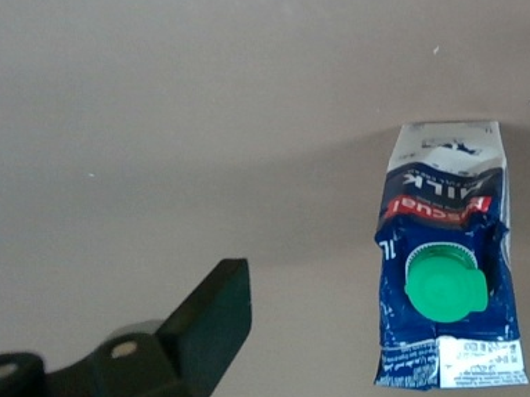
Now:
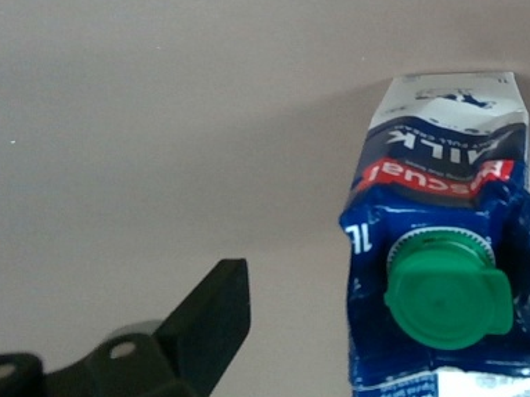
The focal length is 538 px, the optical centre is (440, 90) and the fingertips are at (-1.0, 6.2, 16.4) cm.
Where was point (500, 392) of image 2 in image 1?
[480, 353]
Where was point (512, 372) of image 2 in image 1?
[488, 339]
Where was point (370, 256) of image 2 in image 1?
[395, 262]
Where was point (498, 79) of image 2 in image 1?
[485, 129]
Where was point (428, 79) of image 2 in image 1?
[430, 128]
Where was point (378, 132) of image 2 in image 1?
[395, 174]
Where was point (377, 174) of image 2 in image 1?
[398, 207]
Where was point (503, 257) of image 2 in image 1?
[482, 262]
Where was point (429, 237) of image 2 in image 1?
[433, 249]
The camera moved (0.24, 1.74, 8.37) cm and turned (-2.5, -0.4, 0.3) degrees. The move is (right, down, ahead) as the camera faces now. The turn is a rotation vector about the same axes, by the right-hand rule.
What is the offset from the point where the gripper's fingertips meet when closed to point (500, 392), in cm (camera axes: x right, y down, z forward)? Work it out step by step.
Same point in image 1: (480, 353)
Lens distortion: small
Corrected for the turn = (480, 353) rotated by (2.5, 0.4, -0.3) degrees = (484, 324)
Shift in y = 324 - 392 = -68 px
Pixels from centre = 324 - 90 = 234 px
Depth = (focal length * move down - pixels from centre * move ahead) / shift = (538 * 1.74 - 234 * 8.37) / (-68) = (936.12 - 1958.58) / (-68) = -1022.46 / (-68) = 15.0 cm
Right of the camera = (x - centre x) * depth / focal length = (500 - 440) * 15.0 / 538 = 1.7 cm
Down from the camera = (y - centre y) * depth / focal length = (392 - 90) * 15.0 / 538 = 8.4 cm
From the fingertips = (right, down, depth) - fingertips = (1.7, 8.4, 15.0) - (-1.0, 6.2, 16.4) = (2.7, 2.2, -1.4) cm
Between the fingers? no
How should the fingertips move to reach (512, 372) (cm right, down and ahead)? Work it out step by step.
Same point in image 1: (488, 339)
Lens distortion: small
Corrected for the turn = (488, 339) rotated by (2.5, 0.4, -0.3) degrees = (492, 311)
Shift in y = 311 - 372 = -61 px
Pixels from centre = 311 - 90 = 221 px
Depth = (focal length * move down - pixels from centre * move ahead) / shift = (538 * 1.74 - 221 * 8.37) / (-61) = (936.12 - 1849.77) / (-61) = -913.65 / (-61) = 15.0 cm
Right of the camera = (x - centre x) * depth / focal length = (512 - 440) * 15.0 / 538 = 2.0 cm
Down from the camera = (y - centre y) * depth / focal length = (372 - 90) * 15.0 / 538 = 7.9 cm
From the fingertips = (right, down, depth) - fingertips = (2.0, 7.9, 15.0) - (-1.0, 6.2, 16.4) = (3.0, 1.7, -1.4) cm
Between the fingers? maybe
